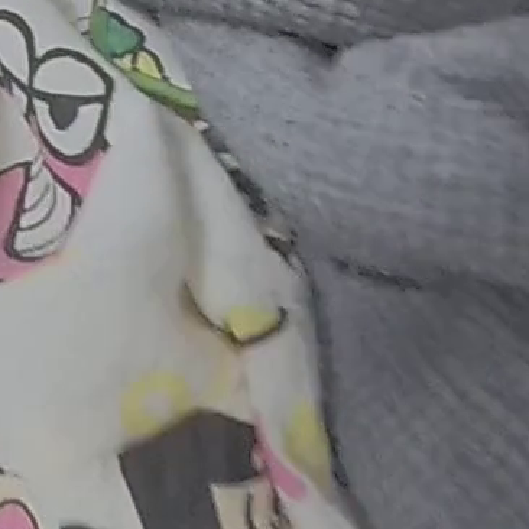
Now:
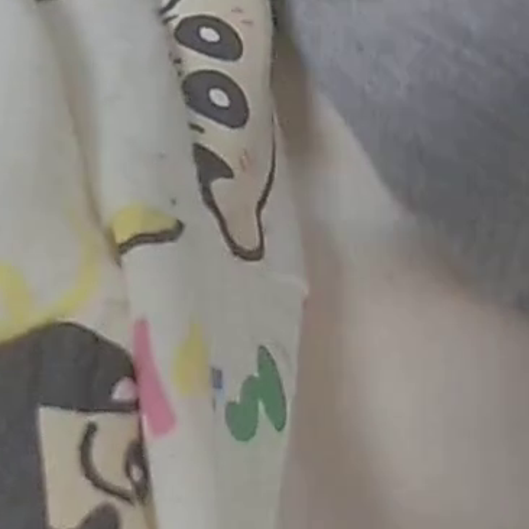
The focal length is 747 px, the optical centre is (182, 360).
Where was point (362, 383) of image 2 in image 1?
out of view
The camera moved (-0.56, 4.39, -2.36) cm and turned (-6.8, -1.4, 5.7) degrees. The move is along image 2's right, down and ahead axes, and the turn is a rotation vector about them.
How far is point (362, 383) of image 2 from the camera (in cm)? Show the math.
Match in image 1: out of view, so can't triangulate
Depth ≈ 12.3 cm
